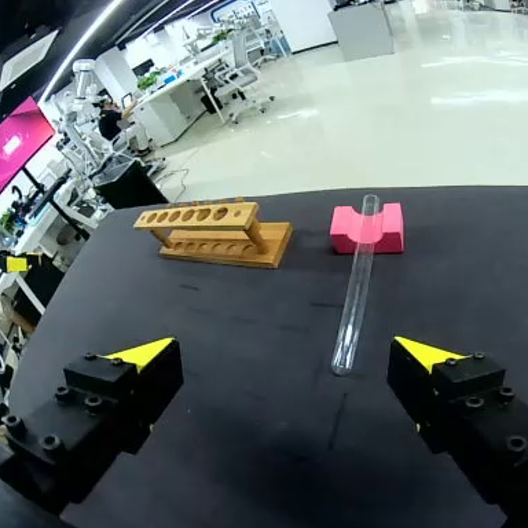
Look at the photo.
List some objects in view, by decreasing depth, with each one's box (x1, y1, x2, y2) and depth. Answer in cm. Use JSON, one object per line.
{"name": "white desk", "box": [136, 51, 227, 124], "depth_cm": 292.3}
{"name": "white office chair", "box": [213, 32, 275, 124], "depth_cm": 284.5}
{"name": "wooden test tube rack", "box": [133, 199, 293, 268], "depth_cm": 43.8}
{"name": "pink block", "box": [330, 204, 404, 254], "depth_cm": 32.2}
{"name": "clear glass test tube", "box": [331, 194, 381, 375], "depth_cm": 28.2}

